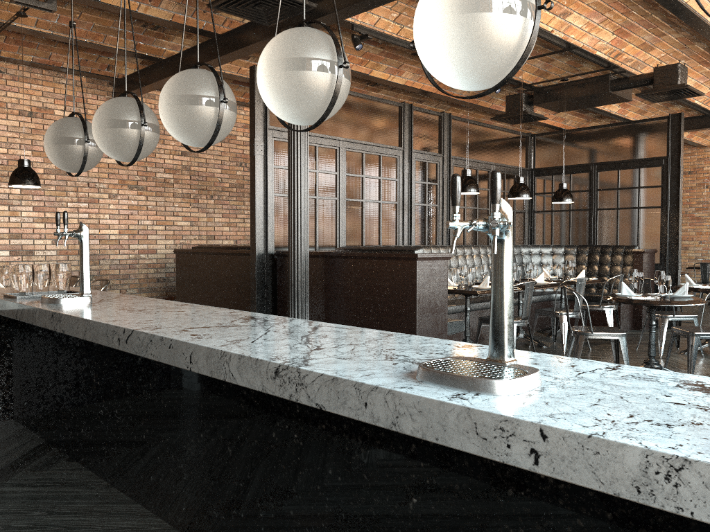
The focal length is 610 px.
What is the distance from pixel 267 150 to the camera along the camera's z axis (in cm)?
654

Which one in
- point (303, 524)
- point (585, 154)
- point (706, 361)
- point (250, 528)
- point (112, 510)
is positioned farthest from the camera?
point (585, 154)

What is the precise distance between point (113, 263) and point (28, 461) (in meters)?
5.68

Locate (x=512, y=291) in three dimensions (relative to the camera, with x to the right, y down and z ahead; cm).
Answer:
(42, 7, 162)

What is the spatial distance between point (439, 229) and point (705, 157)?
9.27 metres

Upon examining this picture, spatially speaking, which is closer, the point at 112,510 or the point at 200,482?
the point at 200,482

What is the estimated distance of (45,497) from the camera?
119 inches

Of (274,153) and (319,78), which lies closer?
(319,78)

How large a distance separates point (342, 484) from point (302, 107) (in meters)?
1.25

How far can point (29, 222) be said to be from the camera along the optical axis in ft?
26.4

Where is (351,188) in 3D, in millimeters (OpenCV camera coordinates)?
(-46, -941, 7488)

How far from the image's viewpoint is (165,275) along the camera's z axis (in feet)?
30.8

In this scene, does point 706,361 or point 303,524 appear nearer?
point 303,524

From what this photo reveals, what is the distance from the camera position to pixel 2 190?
780 cm

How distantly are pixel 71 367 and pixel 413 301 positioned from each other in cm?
273

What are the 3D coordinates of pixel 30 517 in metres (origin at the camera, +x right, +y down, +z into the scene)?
(-1.47, 1.14, 2.79)

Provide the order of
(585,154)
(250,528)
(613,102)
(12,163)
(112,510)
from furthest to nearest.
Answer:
(585,154), (613,102), (12,163), (112,510), (250,528)

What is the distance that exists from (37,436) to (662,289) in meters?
4.95

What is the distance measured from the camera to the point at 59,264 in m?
4.01

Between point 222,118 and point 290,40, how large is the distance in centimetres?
66

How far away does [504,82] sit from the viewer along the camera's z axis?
5.36ft

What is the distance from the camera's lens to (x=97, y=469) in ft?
10.8

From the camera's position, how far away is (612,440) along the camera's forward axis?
1.10m
